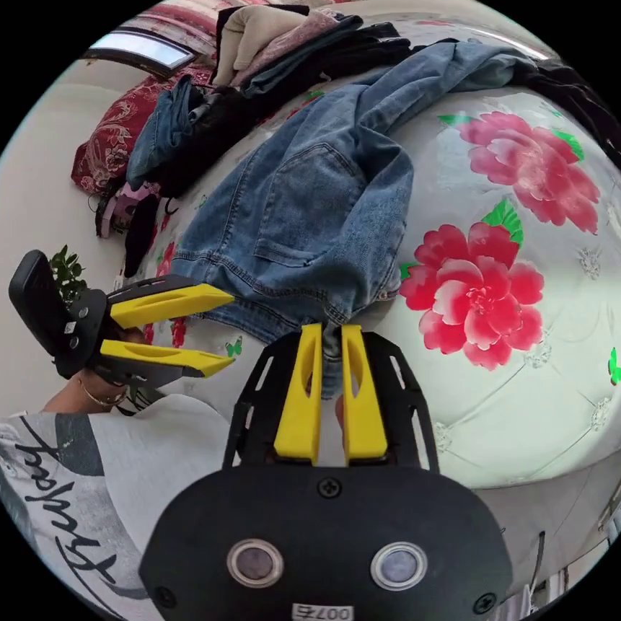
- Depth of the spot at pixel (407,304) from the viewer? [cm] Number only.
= 18.2
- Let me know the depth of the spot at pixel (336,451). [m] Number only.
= 0.184
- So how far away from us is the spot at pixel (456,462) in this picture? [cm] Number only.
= 12.6
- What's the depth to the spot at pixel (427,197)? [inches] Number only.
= 7.2
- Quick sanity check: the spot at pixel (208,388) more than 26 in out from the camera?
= No.
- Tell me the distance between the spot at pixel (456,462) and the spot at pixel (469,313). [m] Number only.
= 0.145
